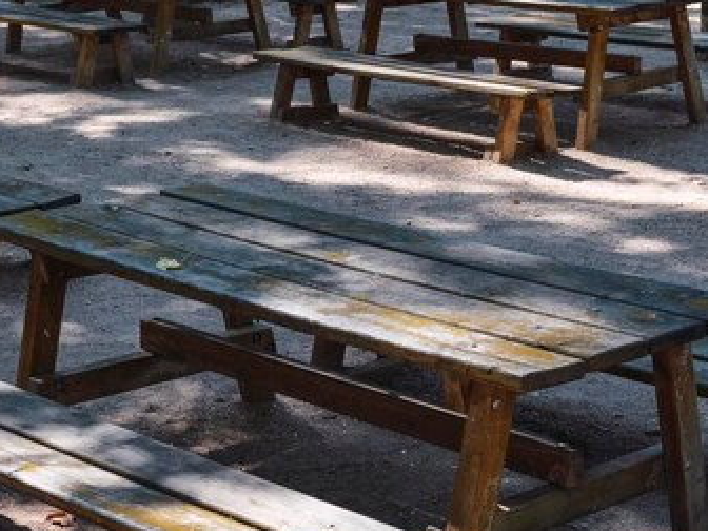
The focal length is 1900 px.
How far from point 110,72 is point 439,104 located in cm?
207

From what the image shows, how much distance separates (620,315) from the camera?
167 inches

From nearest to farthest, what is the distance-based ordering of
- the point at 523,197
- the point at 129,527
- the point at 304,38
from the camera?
the point at 129,527 < the point at 523,197 < the point at 304,38

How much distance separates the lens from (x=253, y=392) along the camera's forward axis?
18.7ft

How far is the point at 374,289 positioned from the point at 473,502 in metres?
0.64

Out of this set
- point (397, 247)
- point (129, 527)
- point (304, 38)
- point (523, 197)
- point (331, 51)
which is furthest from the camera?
point (304, 38)

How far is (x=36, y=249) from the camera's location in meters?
5.04

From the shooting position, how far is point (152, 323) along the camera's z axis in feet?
17.2

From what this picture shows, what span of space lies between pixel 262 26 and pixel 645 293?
25.9 feet

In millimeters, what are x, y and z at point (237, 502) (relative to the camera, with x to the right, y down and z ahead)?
(-233, 473, 3801)

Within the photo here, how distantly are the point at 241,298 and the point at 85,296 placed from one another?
2.58 metres

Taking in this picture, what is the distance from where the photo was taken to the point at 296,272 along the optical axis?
15.1ft

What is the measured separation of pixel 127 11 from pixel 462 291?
30.5 ft

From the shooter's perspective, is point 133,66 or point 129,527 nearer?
point 129,527

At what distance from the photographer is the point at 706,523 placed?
4.64m

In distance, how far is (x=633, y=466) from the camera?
4.53 m

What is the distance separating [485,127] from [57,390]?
528cm

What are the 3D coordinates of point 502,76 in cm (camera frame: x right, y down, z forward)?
(78, -99, 993)

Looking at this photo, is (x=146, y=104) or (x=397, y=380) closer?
(x=397, y=380)

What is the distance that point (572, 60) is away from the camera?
32.9 ft

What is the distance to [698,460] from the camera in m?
4.53

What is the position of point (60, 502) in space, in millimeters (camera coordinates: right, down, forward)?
(-595, 480, 3859)
